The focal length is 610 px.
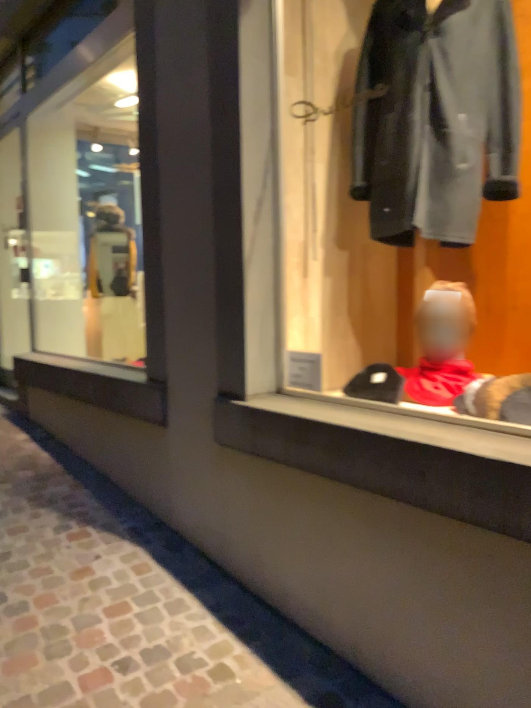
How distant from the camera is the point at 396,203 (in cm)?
215

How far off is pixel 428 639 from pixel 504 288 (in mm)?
1345

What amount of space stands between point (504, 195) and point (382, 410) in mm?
1039

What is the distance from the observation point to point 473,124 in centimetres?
210

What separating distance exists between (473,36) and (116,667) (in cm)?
238

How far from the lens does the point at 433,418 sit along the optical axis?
1.69 m

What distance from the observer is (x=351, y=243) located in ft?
8.42

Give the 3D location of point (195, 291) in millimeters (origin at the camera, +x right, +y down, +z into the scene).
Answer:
(-277, -249, 2415)

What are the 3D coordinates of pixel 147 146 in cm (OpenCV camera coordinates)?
(-52, -91, 266)

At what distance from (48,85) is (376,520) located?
3.52 meters

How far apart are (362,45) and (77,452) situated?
8.92ft

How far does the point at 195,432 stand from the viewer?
2.50 metres

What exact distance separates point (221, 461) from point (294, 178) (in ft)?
3.66

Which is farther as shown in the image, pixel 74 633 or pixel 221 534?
pixel 221 534

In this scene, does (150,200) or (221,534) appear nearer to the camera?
(221,534)

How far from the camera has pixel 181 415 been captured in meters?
2.57

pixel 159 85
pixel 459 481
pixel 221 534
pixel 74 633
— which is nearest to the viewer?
pixel 459 481

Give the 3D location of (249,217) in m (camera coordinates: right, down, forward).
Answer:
(-0.06, -0.47, 2.11)

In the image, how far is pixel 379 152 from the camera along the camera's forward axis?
2234 millimetres

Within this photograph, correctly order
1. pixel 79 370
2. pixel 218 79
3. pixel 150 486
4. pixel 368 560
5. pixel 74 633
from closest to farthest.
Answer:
1. pixel 368 560
2. pixel 74 633
3. pixel 218 79
4. pixel 150 486
5. pixel 79 370

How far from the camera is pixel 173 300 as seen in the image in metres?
2.52

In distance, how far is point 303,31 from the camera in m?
2.28

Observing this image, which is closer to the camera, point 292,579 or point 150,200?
point 292,579
